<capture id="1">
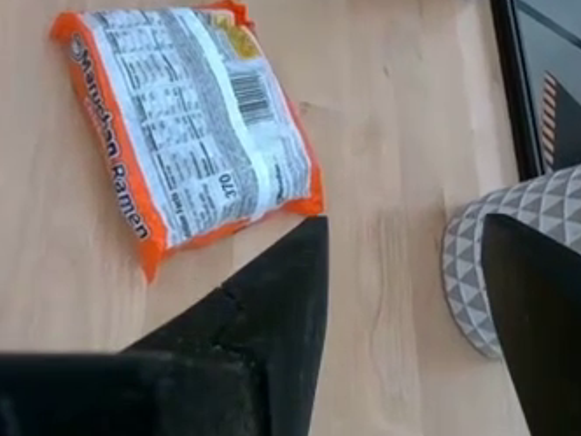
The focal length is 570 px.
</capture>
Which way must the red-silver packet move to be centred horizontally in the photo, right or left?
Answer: right
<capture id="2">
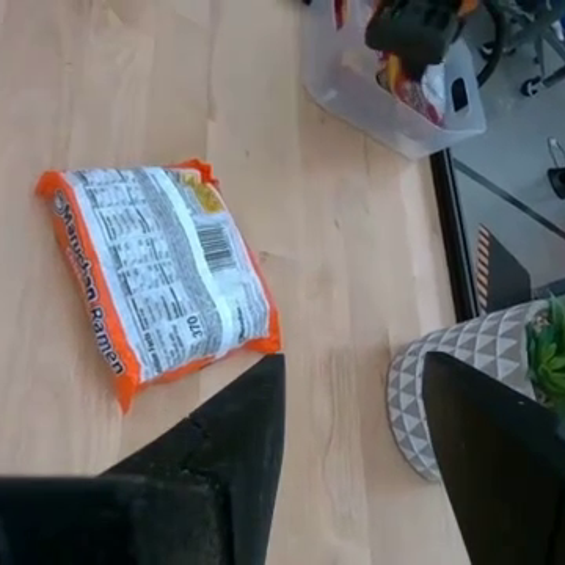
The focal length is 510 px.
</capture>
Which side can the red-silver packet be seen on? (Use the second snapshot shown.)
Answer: left
